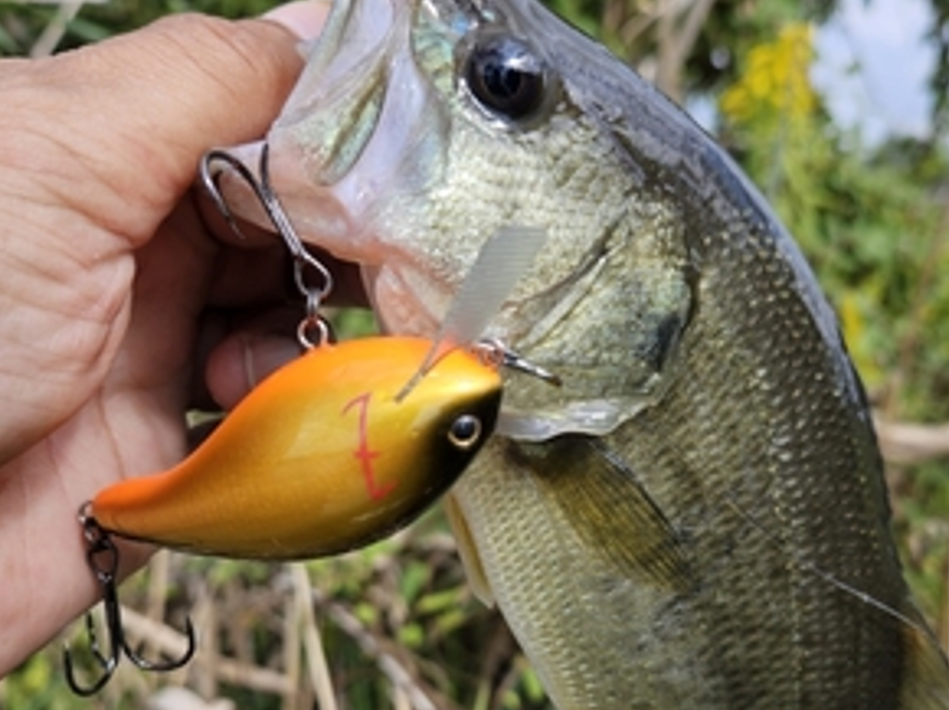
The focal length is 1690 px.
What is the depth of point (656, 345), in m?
0.288
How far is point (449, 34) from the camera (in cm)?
27.9
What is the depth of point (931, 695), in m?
0.312
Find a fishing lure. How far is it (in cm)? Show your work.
Location: (322, 436)
Edges: (67, 652), (538, 247)
Size in pixels = √((538 − 67)² + (652 − 247)²) = 621 px
Actual size ≈ 9.3 cm
Distance = focal length × actual size / size in pixels = 1690 × 9.3 / 621 = 25.3 cm
